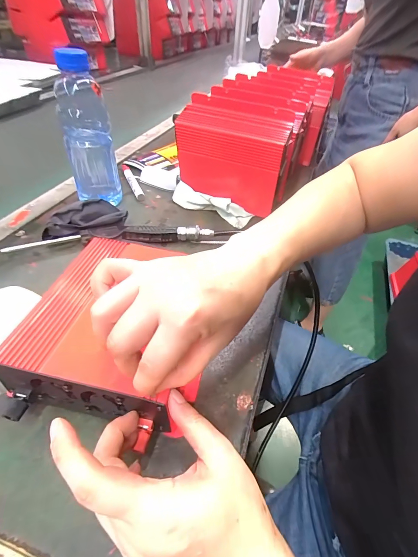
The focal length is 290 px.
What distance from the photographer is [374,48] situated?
0.639m

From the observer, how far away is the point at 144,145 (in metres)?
0.720

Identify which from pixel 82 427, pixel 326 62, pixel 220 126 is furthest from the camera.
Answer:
pixel 326 62

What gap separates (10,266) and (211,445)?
0.348 meters

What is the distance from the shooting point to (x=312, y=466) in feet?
1.253

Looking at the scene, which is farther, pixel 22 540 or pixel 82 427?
pixel 82 427

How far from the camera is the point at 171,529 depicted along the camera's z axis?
0.154m

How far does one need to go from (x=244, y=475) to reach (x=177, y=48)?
1.856 meters

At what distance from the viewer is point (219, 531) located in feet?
0.530

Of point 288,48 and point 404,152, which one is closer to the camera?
point 404,152

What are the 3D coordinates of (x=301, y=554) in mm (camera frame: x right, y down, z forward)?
(104, 310, 317)

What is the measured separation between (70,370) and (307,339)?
441 millimetres

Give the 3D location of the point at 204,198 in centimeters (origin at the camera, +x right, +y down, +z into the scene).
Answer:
(-0.7, -13.3, 50.1)

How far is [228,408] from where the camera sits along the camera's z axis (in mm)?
275

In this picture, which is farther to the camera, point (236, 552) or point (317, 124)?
point (317, 124)

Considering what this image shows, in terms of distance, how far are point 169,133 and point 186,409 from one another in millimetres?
748

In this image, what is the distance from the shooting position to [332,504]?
29.3 cm

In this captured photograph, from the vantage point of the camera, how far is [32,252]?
16.12 inches

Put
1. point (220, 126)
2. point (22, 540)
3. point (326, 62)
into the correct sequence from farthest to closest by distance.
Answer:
1. point (326, 62)
2. point (220, 126)
3. point (22, 540)

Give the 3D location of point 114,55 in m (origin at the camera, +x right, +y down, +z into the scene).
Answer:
(-0.384, -0.909, 1.246)

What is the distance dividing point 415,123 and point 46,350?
32.16 inches

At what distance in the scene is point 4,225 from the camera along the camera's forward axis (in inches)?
17.59

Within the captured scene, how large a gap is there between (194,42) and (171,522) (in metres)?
2.104
